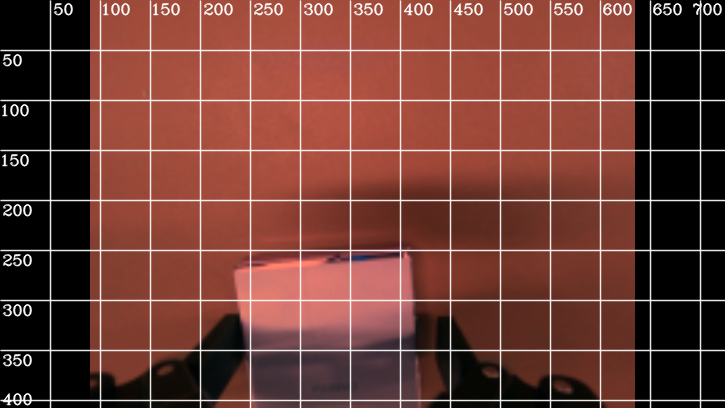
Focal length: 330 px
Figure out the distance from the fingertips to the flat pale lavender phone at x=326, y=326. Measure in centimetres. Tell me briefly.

Around 3.2 centimeters, I'd say.

